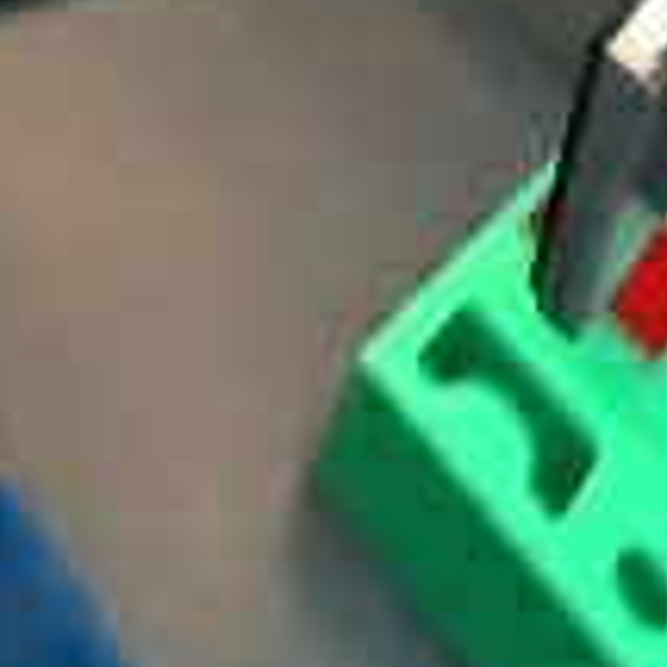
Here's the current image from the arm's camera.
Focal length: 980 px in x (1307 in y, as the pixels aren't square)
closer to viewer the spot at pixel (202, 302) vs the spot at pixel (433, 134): the spot at pixel (202, 302)
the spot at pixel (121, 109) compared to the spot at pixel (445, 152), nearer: the spot at pixel (121, 109)
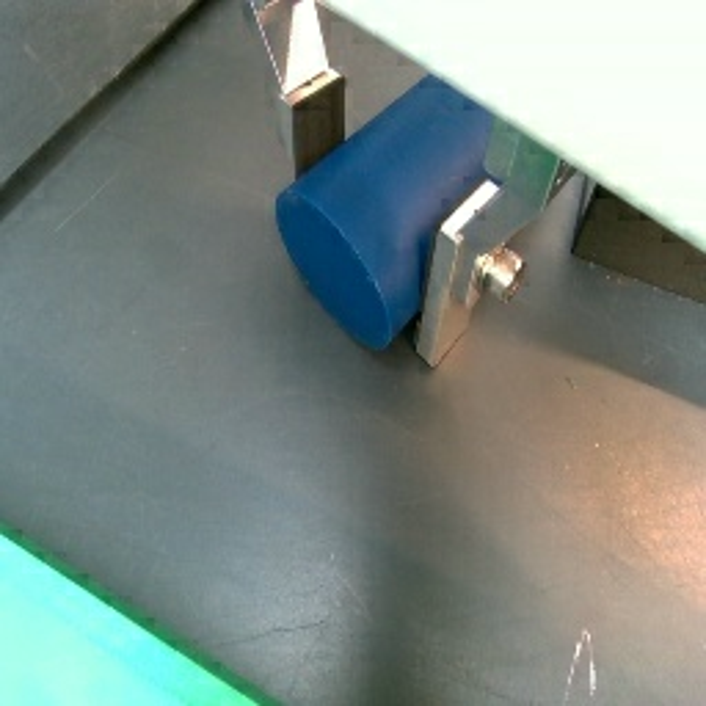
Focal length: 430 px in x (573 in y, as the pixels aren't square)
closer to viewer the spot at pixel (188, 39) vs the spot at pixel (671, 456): the spot at pixel (671, 456)
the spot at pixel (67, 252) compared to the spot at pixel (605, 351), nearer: the spot at pixel (605, 351)
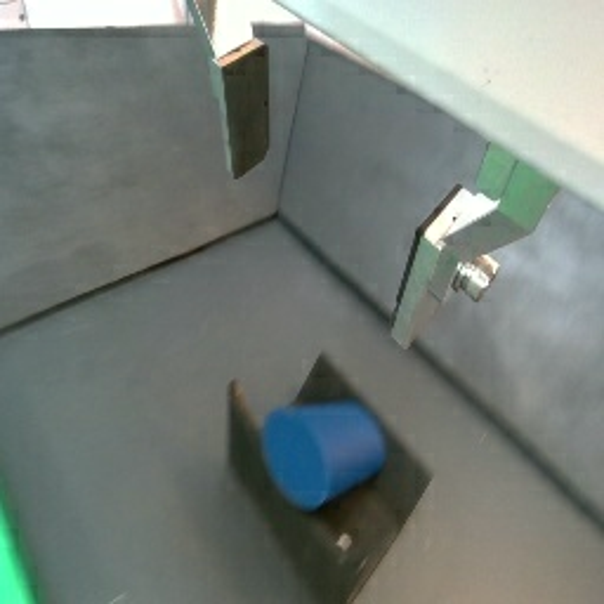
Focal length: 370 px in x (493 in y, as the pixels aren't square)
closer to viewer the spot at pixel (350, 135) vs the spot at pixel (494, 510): the spot at pixel (494, 510)
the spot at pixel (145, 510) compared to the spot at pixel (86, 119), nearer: the spot at pixel (145, 510)
